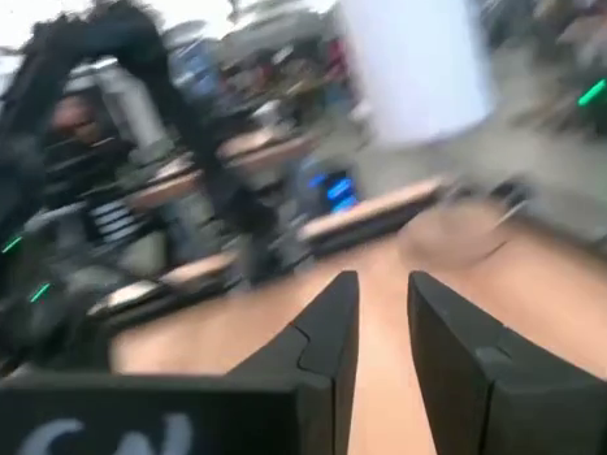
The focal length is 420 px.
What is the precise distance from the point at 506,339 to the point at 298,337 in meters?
0.034

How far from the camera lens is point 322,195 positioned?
2813 millimetres

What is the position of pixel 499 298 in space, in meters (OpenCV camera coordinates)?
(0.222, 0.080, 0.458)

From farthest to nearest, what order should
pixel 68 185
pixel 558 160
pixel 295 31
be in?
pixel 295 31, pixel 558 160, pixel 68 185

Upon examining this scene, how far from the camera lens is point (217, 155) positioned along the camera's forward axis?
61.7 cm

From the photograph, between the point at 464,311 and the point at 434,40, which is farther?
the point at 434,40

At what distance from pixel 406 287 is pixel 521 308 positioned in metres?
0.151

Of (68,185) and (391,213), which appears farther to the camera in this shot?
(68,185)

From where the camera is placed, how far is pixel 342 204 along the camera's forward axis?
9.326 ft

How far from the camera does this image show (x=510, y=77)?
13.843 ft

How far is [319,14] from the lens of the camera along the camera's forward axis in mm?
4393

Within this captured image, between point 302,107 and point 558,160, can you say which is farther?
point 302,107

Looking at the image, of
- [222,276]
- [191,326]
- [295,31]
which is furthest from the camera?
[295,31]

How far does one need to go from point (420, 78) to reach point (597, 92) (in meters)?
3.290

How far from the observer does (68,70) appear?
473 mm

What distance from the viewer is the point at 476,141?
3968mm

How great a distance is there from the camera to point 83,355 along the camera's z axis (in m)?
0.415

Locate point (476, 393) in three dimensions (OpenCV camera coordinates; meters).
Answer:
(0.027, 0.026, 0.063)

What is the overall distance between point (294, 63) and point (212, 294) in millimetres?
4256

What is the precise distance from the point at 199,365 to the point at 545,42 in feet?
13.989

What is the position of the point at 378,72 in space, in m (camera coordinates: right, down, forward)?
(0.090, -0.184, 0.493)

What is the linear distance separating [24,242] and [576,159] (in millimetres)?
3320

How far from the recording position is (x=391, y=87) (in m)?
0.490
